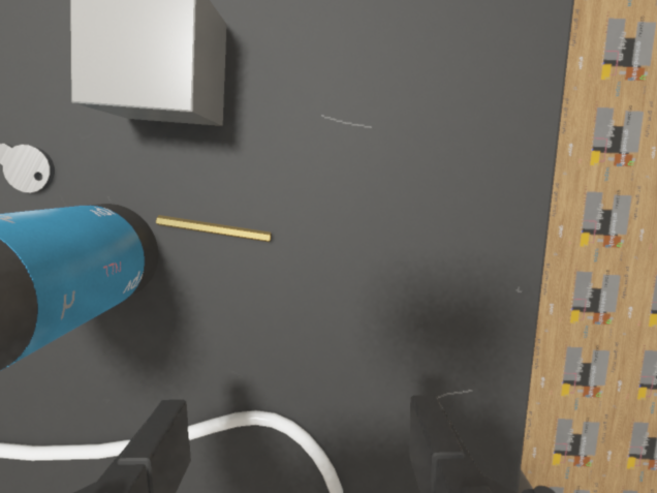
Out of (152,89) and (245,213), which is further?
(245,213)

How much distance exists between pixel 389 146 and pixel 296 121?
0.133 ft

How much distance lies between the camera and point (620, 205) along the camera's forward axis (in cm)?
110.5

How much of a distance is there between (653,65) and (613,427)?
931 mm

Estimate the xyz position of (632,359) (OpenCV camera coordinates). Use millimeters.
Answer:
(802, 296, 1165)

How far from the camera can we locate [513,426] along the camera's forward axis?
20.4 centimetres

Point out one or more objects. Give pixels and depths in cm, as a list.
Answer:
- key (26, 166): 18.7 cm
- cube (149, 58): 14.4 cm

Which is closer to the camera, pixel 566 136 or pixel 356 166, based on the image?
pixel 356 166

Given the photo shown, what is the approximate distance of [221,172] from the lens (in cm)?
18.9

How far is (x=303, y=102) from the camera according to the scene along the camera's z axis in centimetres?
18.4

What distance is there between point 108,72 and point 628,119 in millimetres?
1253

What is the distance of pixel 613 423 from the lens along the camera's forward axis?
46.98 inches

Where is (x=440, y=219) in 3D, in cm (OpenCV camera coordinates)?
(4.8, -1.2, 19.0)

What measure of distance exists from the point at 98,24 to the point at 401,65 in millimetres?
111

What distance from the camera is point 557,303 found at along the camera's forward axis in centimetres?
114.6

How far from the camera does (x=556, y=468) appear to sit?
121.6 cm

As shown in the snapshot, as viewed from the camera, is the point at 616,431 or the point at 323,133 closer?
the point at 323,133

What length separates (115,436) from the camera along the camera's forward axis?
0.209 meters
